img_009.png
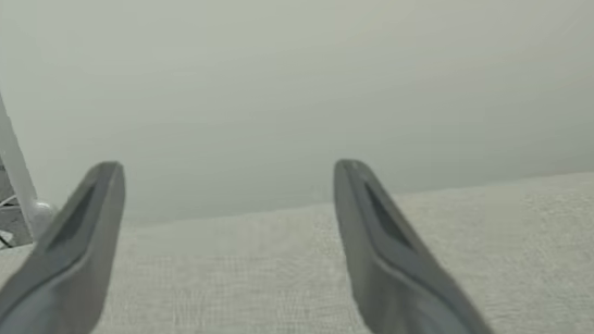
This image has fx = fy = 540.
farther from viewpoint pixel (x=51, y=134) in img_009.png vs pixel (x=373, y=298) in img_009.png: pixel (x=51, y=134) in img_009.png
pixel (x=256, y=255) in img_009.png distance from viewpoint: 14.7 inches
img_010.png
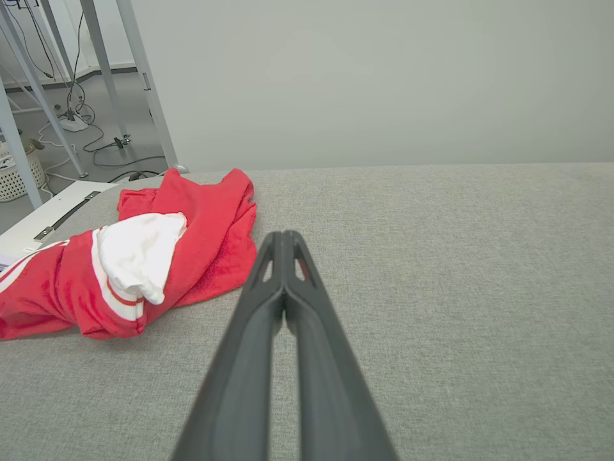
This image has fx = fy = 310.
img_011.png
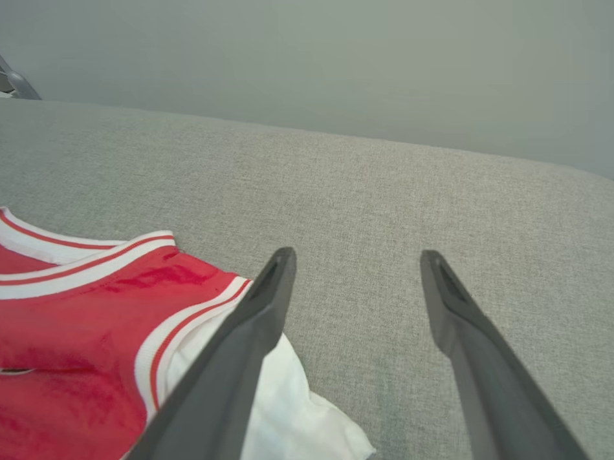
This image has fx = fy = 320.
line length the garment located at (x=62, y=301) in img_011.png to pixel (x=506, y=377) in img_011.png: 9.3 inches
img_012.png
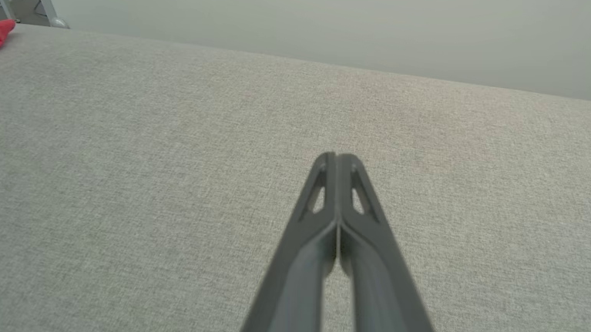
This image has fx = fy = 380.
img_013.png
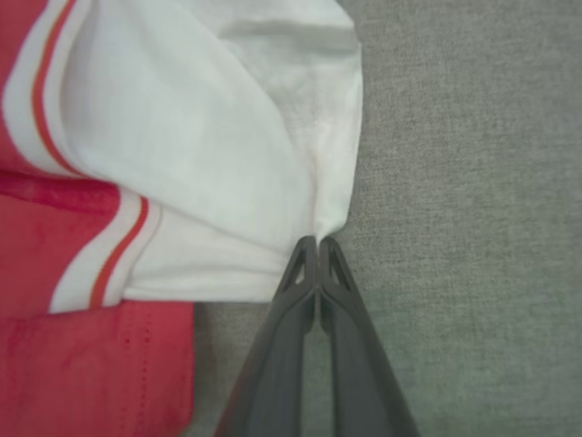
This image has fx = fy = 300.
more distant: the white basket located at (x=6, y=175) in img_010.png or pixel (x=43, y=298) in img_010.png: the white basket located at (x=6, y=175) in img_010.png
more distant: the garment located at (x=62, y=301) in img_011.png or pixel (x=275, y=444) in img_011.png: the garment located at (x=62, y=301) in img_011.png
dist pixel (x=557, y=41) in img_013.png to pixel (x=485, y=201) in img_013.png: 2.7 inches
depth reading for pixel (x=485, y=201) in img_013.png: 4.1 inches
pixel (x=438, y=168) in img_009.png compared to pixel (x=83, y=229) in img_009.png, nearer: pixel (x=83, y=229) in img_009.png
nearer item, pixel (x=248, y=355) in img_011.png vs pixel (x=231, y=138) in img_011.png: pixel (x=248, y=355) in img_011.png
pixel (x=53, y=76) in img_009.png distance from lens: 22.1 inches
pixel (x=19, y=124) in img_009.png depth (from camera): 23.2 inches
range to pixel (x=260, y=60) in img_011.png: 19.1 inches
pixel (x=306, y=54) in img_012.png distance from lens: 26.3 inches
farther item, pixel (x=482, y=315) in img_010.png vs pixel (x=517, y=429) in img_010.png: pixel (x=482, y=315) in img_010.png
